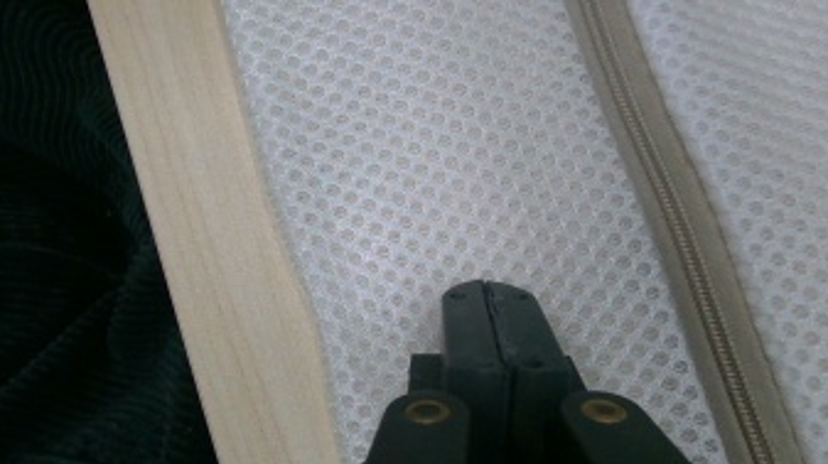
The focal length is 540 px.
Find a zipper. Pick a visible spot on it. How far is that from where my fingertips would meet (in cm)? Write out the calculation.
Where the fingertips would meet: pixel (478, 325), depth: about 11.2 cm
Zipper: pixel (735, 374), depth: about 10.5 cm
Forward = object depth - fingertip depth = 10.5 - 11.2 = -0.7 cm
Right of the fingertips: about 5.1 cm
Down from the fingertips: about 0.9 cm
Total distance = sqrt(forward^2 + right^2 + down^2) = sqrt((-0.7)^2 + 5.1^2 + 0.9^2) = 5.2 cm
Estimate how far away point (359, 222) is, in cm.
11.8
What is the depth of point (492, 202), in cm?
11.6
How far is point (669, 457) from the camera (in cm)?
5.3
